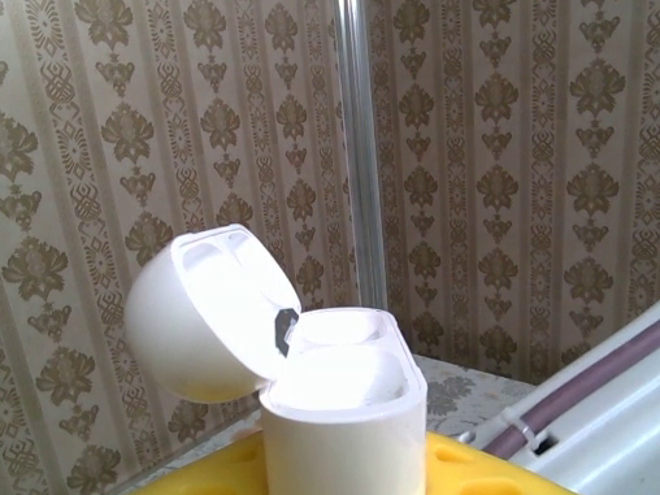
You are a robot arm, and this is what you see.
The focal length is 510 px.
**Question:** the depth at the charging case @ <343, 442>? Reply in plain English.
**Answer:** Its depth is about 5.7 centimetres.

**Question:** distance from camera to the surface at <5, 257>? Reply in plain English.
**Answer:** Its depth is about 55.2 centimetres.

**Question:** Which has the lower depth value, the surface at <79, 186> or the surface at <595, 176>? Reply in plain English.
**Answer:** Looks like the surface at <79, 186>.

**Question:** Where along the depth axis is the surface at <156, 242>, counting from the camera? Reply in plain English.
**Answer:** Somewhere near 68.2 centimetres.

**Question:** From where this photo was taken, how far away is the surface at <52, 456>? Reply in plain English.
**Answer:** It's roughly 59.9 centimetres from the lens.

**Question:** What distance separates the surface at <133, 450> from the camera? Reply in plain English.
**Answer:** About 67.6 centimetres from the camera.

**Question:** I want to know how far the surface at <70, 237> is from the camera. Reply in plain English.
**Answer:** Its depth is about 60.1 centimetres.

